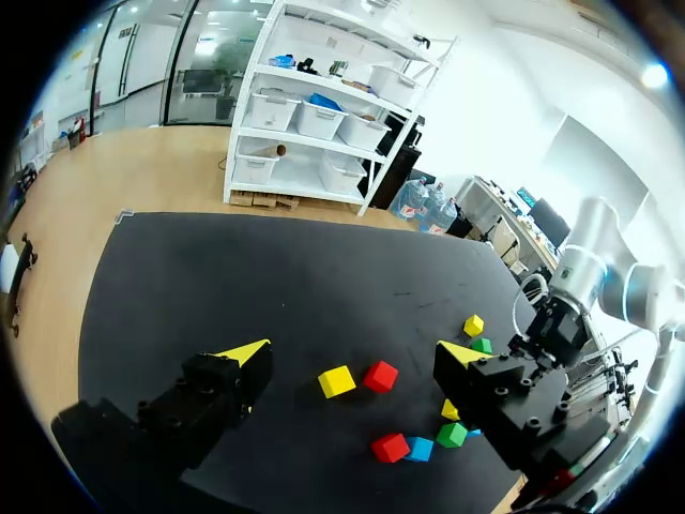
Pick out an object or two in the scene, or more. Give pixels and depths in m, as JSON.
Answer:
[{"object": "top yellow cube", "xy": [472, 324], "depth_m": 0.400}]

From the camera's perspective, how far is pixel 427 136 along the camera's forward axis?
2.135m

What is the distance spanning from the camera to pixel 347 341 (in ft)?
0.996

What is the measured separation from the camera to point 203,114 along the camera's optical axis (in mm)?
2082

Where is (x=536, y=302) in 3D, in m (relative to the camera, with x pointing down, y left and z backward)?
(0.447, -2.022, -1.840)

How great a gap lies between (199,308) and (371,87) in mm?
1641

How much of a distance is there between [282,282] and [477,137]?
302.6 centimetres

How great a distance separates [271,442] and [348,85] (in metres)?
1.645

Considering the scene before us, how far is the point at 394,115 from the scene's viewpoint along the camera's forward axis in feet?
5.407

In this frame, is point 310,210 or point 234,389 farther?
point 310,210

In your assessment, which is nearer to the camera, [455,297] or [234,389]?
[234,389]

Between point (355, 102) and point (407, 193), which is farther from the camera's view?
point (407, 193)

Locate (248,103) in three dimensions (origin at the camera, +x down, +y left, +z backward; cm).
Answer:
(-108.6, 71.3, -114.0)

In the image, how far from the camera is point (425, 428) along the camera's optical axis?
246mm

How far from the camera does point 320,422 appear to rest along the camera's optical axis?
21.3 centimetres

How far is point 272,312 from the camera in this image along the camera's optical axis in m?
0.286

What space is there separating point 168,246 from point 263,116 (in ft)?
3.854

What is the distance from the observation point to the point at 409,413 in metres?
0.258
